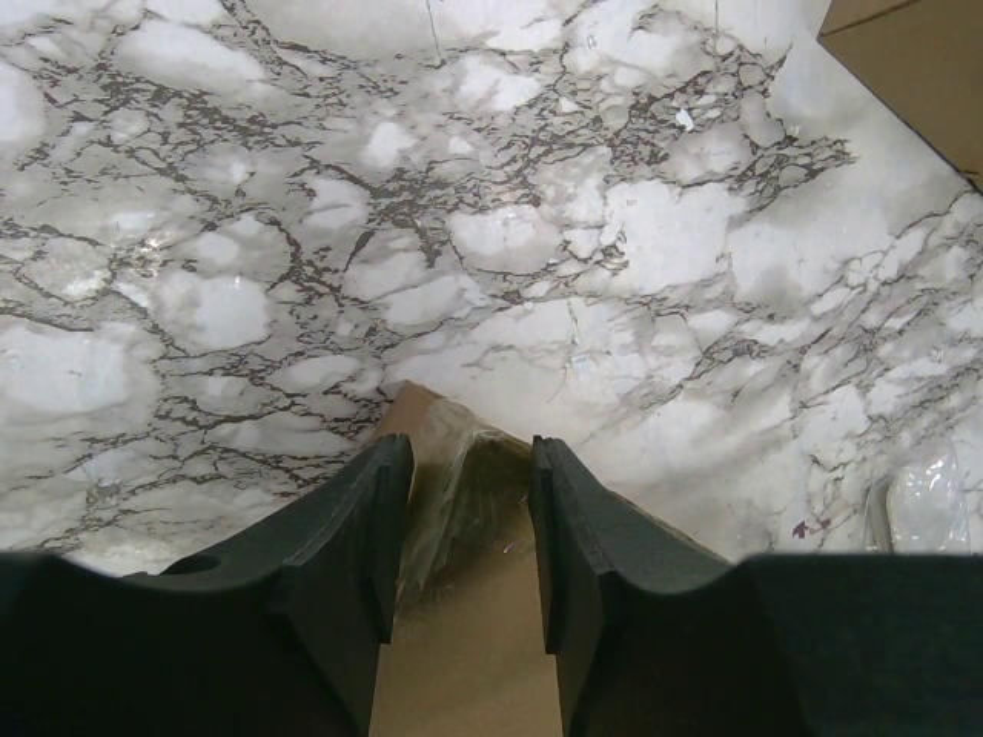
required lateral move for the cardboard box seen at column 913, row 49: right
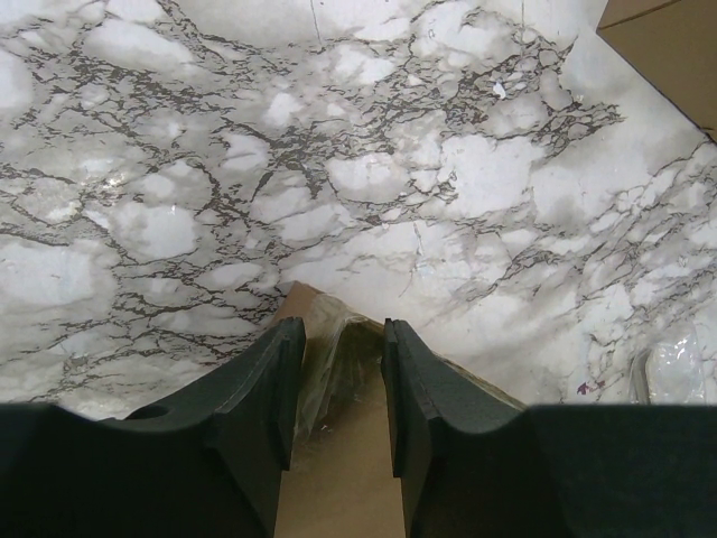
required lateral move for the cardboard box seen at column 666, row 38: right
